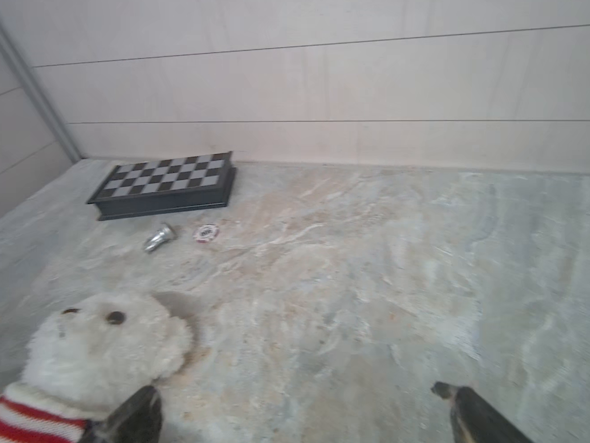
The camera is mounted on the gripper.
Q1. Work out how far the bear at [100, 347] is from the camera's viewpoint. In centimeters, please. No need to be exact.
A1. 28

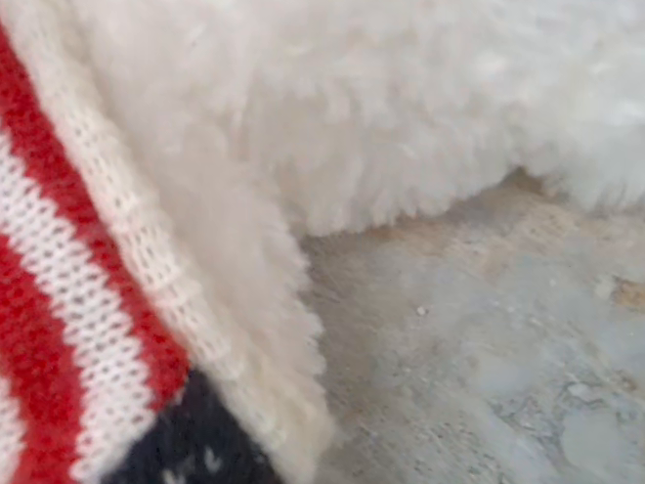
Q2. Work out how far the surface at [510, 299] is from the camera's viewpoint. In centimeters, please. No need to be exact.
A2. 16

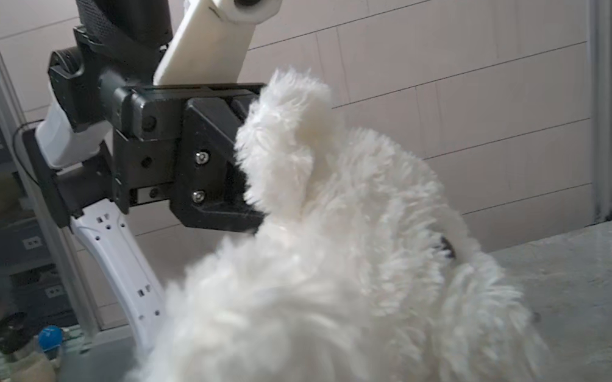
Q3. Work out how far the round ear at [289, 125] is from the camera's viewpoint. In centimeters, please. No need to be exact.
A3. 14

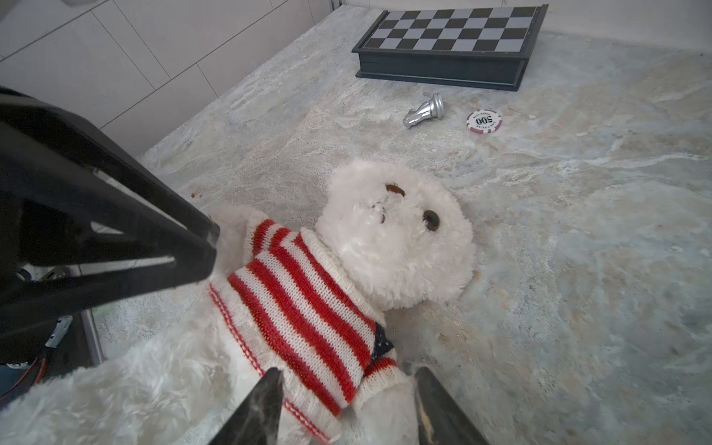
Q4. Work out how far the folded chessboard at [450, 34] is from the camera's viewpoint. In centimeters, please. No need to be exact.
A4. 36

